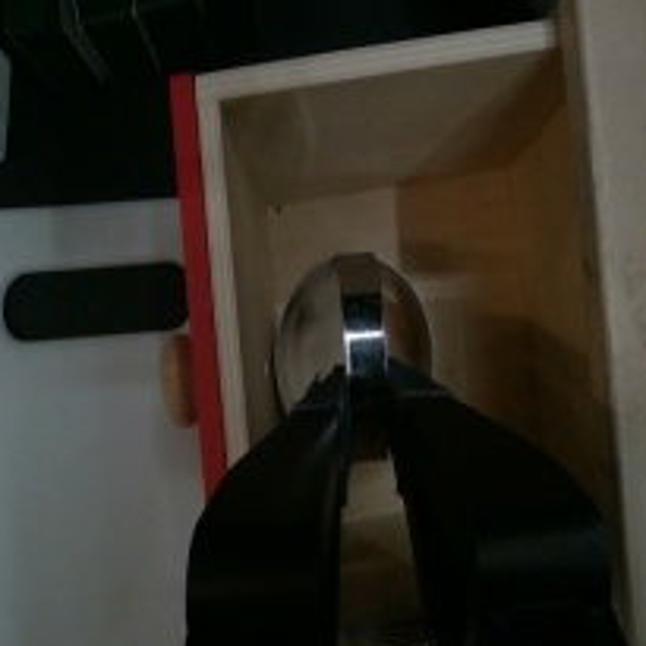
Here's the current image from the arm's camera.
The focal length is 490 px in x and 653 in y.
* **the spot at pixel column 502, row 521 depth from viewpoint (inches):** 2.8
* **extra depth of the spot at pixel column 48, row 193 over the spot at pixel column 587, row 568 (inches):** 6.3
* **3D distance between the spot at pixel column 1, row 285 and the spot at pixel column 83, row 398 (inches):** 2.1
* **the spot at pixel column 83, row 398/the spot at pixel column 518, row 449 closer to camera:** spot at pixel column 518, row 449
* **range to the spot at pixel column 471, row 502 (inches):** 3.0
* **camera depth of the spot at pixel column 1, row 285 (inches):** 8.9
